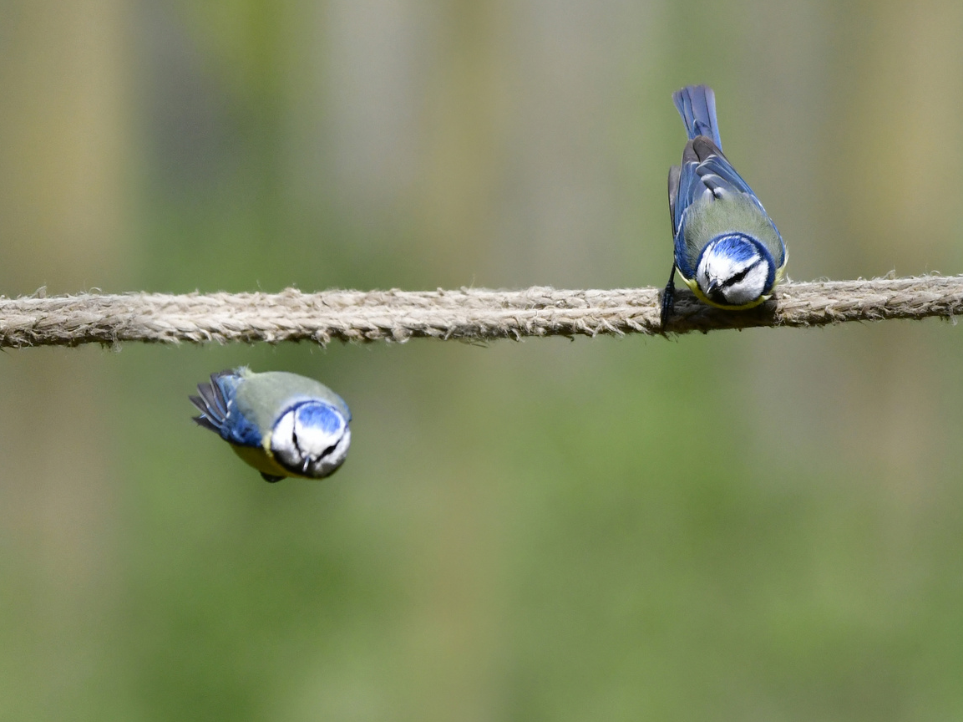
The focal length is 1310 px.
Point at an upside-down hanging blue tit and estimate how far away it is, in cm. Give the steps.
Position in the image: (718, 220)
Endpoints: (686, 88), (737, 307)
Size in the image = sqrt((737 - 686)^2 + (307 - 88)^2) = 225 px
Physical size ≈ 10.6 cm
Distance from the camera = focal length * physical size / size in the image = 1310 * 10.6 / 225 = 61.7 cm
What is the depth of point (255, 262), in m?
0.798
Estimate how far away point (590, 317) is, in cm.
49.4
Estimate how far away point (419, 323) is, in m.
0.478
